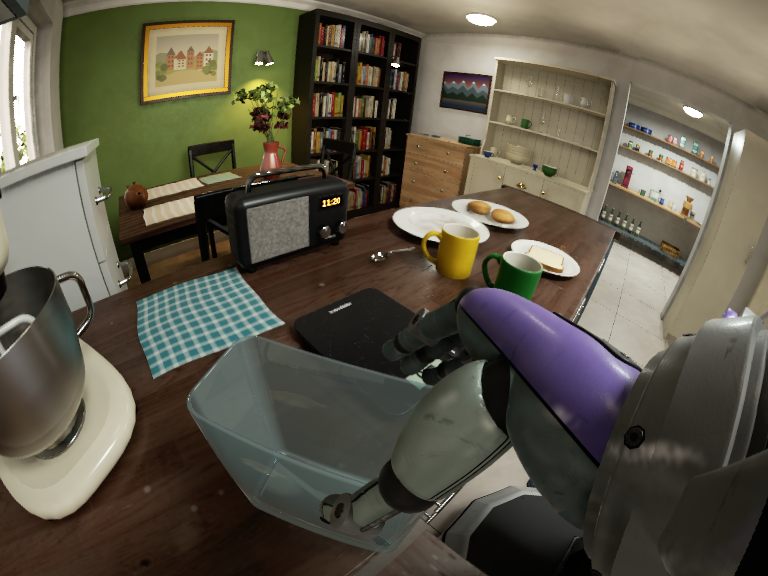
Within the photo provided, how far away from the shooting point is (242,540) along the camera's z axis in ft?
0.664

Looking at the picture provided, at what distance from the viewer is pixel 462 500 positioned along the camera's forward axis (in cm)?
102.3

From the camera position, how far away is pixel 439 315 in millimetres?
145

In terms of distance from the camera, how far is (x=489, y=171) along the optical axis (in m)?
2.772

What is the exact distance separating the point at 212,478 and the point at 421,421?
296 mm

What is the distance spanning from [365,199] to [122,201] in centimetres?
251.5

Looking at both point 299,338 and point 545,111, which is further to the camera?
point 545,111

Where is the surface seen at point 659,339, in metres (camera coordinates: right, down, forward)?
(2.422, 0.453, 1.998)

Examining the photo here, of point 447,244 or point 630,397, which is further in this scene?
point 447,244

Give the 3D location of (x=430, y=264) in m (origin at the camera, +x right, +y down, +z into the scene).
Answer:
(0.102, -0.051, 0.682)

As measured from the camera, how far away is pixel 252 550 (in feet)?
0.644

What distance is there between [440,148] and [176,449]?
10.920ft

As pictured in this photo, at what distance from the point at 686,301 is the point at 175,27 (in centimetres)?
460.0

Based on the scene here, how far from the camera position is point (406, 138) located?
134.07 inches

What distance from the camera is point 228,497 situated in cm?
23.6

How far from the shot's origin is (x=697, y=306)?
1692mm

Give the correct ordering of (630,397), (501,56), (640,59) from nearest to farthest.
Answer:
1. (630,397)
2. (640,59)
3. (501,56)

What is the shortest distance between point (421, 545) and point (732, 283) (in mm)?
3006

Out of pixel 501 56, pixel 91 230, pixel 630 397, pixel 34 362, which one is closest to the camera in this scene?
pixel 630 397

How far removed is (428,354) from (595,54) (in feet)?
11.080

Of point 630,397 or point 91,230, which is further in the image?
point 91,230

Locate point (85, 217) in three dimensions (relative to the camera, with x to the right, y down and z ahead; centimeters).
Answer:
(-59.3, -14.0, 41.5)

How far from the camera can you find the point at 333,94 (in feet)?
8.220
